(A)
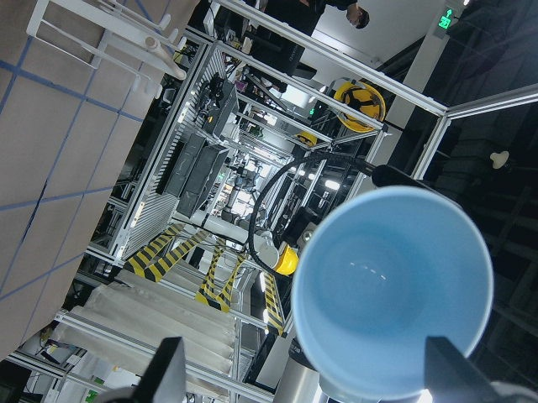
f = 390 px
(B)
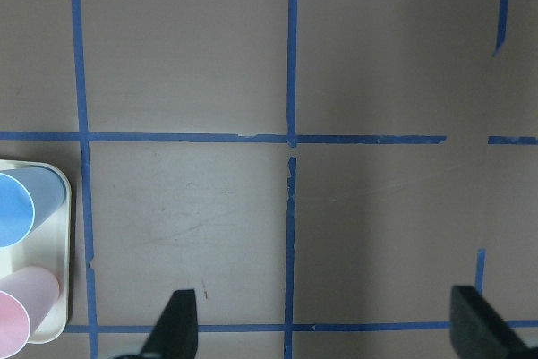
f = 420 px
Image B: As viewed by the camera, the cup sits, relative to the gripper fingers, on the left.
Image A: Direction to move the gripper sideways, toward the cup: right.
